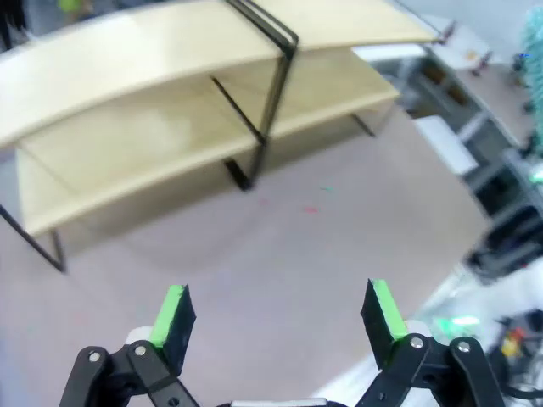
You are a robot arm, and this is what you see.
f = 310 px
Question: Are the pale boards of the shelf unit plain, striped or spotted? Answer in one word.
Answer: Plain

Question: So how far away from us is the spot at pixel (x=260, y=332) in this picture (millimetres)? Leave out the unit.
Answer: 516

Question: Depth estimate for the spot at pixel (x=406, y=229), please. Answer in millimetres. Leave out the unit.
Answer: 696

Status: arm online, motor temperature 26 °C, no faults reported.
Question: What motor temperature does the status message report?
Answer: 26 °C

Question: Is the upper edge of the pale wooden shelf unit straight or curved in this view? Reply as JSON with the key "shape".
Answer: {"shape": "curved"}

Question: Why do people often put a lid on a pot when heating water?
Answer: A lid keeps heat in, so the water boils sooner.

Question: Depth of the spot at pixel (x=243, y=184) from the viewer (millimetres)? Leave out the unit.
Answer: 647

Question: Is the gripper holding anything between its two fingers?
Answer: No, there is nothing between the gripper's fingers.

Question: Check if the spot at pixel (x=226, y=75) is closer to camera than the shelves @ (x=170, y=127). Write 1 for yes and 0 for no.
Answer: 0

